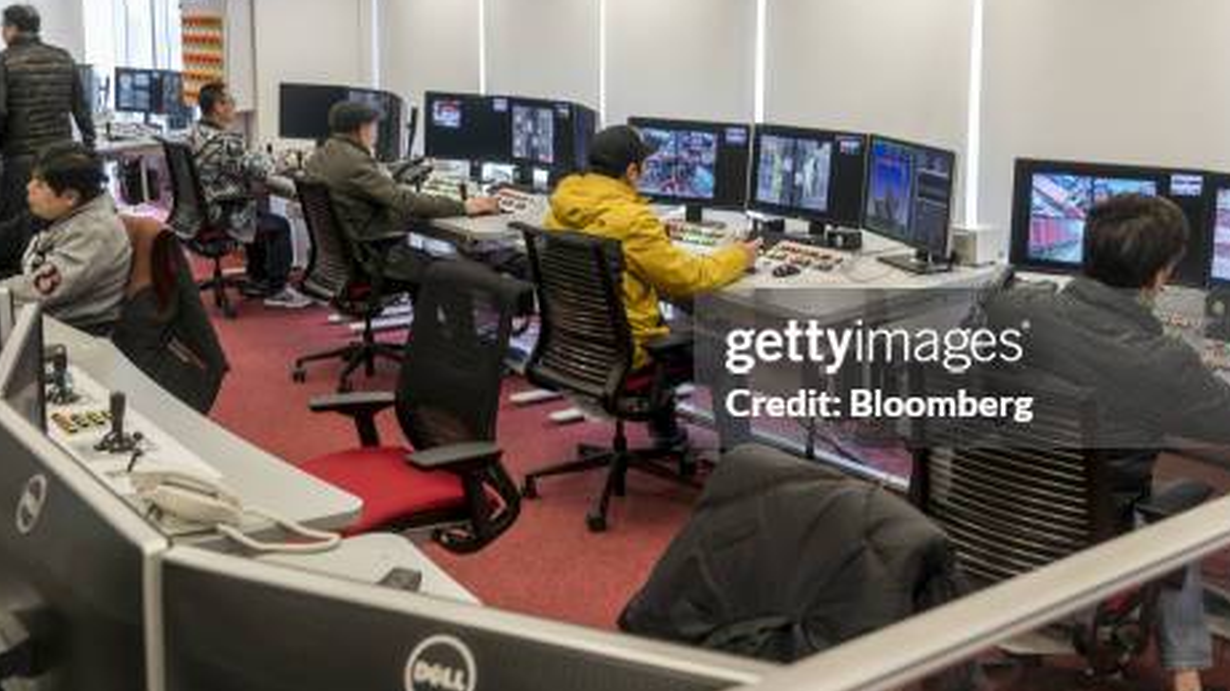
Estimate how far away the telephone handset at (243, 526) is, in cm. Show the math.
Endpoints: (134, 493), (342, 538)
True size ≈ 31.7 cm
Size in pixels = √((342 - 134)² + (538 - 493)²) = 213 px
Focal length ≈ 1270 px
Distance = focal length × true size / size in pixels = 1270 × 31.7 / 213 = 189.0 cm
